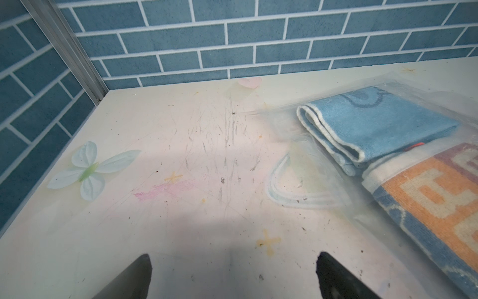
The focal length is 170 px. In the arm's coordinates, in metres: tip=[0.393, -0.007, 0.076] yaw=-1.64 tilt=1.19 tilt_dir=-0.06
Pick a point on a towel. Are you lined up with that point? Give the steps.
Towel: at (366, 123)
Spot straight below the gripper: (236, 277)
Offset right in the image: about 0.172 m
Offset up in the image: about 0.150 m
Image right, in the arm's axes = (cos(yaw), sin(yaw)) = (cos(-1.64), sin(-1.64)) = (-0.069, -0.998)
Image up, in the arm's axes = (-sin(yaw), cos(yaw)) = (0.998, -0.069)
Move = offset right * image right + offset up * image up = 0.172 * (-0.069, -0.998) + 0.150 * (0.998, -0.069) = (0.138, -0.182) m
Goal = tip + move = (0.393, -0.007) + (0.138, -0.182) = (0.531, -0.189) m
Distance to move = sqrt(0.138^2 + (-0.182)^2) = 0.228 m
Lined up (within 0.02 m)? 0.228 >= 0.02, so no
